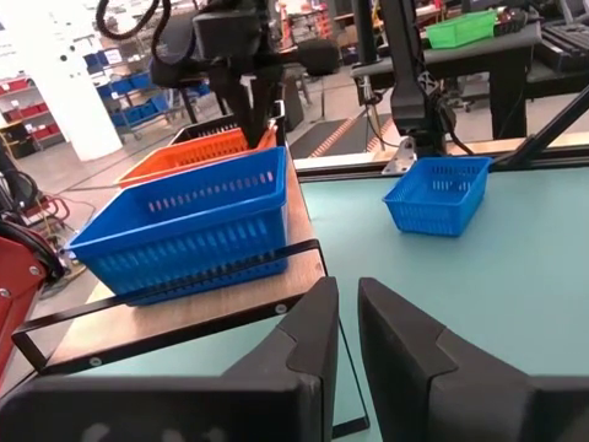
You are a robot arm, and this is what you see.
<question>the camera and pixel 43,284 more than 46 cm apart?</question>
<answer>no</answer>
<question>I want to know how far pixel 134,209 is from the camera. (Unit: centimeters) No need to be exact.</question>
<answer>34</answer>
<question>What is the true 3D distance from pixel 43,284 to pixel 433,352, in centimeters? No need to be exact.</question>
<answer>25</answer>
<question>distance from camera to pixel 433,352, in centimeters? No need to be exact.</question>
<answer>6</answer>
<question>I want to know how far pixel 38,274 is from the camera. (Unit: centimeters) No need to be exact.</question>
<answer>24</answer>
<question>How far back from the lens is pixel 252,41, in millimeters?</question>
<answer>342</answer>
